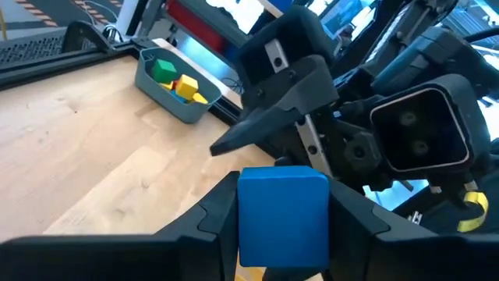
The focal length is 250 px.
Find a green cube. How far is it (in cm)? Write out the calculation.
Position in the image: (164, 69)
Opposite edges: (152, 71), (176, 71)
Size in the image = 176 - 152 = 24 px
Actual size ≈ 4.1 cm
Distance = focal length × actual size / size in the image = 250 × 4.1 / 24 = 42.7 cm
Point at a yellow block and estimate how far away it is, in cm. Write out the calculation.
Position in the image: (185, 89)
Opposite edges: (177, 82), (196, 92)
Size in the image = √((196 - 177)² + (92 - 82)²) = 21 px
Actual size ≈ 3.8 cm
Distance = focal length × actual size / size in the image = 250 × 3.8 / 21 = 45.2 cm
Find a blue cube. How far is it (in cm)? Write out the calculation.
Position in the image: (283, 192)
Opposite edges: (238, 217), (327, 217)
Size in the image = 327 - 238 = 89 px
Actual size ≈ 2.9 cm
Distance = focal length × actual size / size in the image = 250 × 2.9 / 89 = 8.1 cm
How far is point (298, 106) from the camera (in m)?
0.137
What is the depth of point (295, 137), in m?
0.173
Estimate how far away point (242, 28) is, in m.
2.160
